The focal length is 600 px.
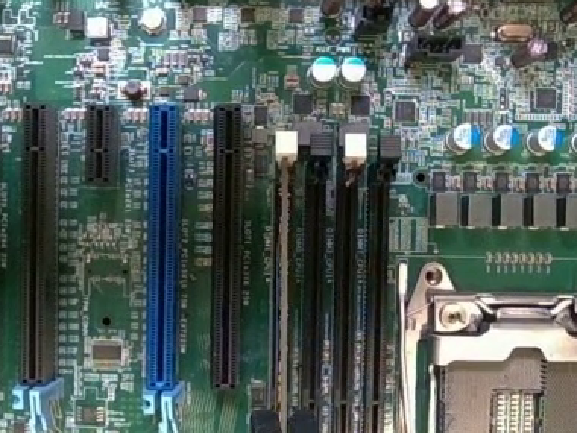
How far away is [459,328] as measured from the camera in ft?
0.633

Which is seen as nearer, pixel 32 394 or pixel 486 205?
pixel 32 394

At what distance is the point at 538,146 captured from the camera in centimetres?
19.7

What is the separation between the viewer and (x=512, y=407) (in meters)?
0.196

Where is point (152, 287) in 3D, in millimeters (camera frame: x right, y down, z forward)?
(-44, 23, 187)

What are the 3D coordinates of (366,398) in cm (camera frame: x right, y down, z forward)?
(2.5, 5.9, 19.2)

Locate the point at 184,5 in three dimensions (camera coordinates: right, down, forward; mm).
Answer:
(-34, -69, 199)

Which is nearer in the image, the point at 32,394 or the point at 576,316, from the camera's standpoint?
the point at 32,394

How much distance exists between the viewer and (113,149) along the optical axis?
0.625 feet

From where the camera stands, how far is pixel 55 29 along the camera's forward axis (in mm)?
195

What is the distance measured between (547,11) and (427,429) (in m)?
0.141

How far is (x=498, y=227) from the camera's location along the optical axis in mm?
197

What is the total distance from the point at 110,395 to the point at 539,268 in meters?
0.147

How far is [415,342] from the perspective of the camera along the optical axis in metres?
0.194

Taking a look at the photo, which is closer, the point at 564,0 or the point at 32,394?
the point at 32,394

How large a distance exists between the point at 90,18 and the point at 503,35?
0.442ft

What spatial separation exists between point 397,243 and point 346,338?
1.37 inches

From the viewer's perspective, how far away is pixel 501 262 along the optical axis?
200 millimetres

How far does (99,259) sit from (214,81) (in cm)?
7.0

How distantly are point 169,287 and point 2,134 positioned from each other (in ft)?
0.247

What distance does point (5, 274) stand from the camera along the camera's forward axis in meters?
0.188
